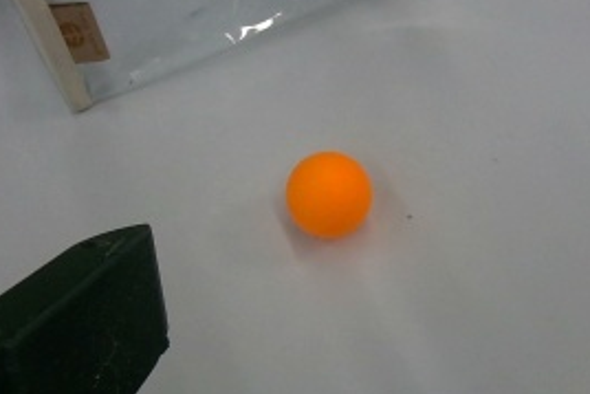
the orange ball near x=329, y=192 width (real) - 1.5 inches
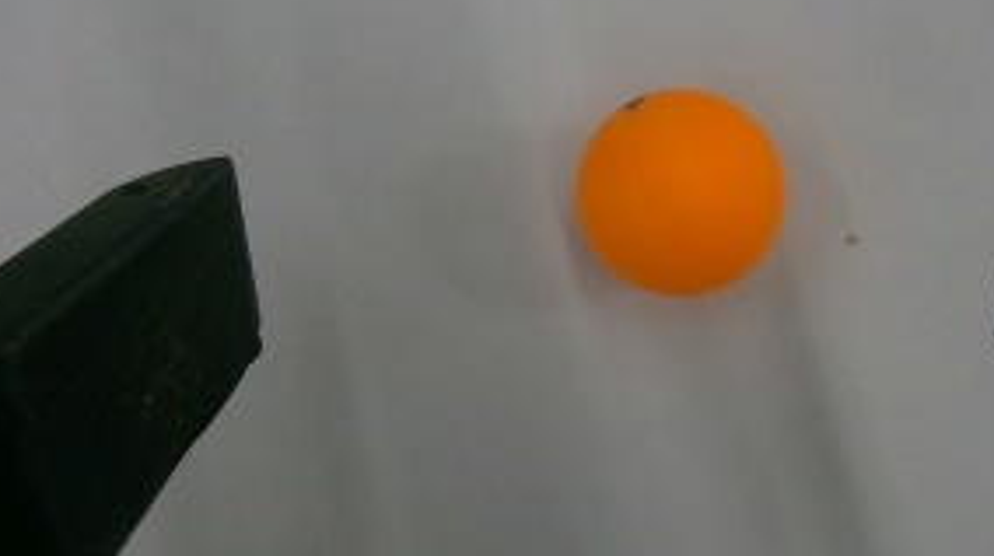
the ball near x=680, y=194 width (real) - 1.5 inches
